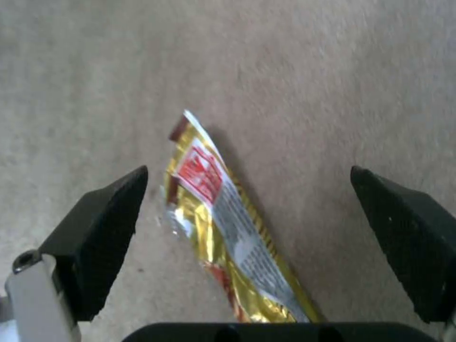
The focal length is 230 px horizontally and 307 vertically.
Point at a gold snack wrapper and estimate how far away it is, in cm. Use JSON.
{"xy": [228, 228], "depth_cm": 18.2}
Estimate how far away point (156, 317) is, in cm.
19.7
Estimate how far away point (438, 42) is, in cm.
18.9
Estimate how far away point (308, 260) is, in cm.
18.9
